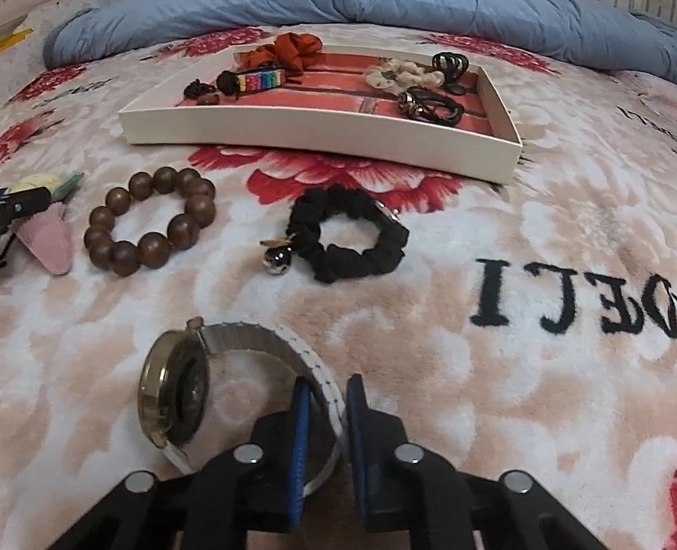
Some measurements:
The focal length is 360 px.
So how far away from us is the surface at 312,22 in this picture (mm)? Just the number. 704
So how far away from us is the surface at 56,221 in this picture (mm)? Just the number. 190
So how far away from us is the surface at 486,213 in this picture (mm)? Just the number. 213
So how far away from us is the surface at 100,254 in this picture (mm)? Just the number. 173
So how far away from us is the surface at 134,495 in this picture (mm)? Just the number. 57
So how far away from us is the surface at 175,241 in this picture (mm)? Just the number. 179
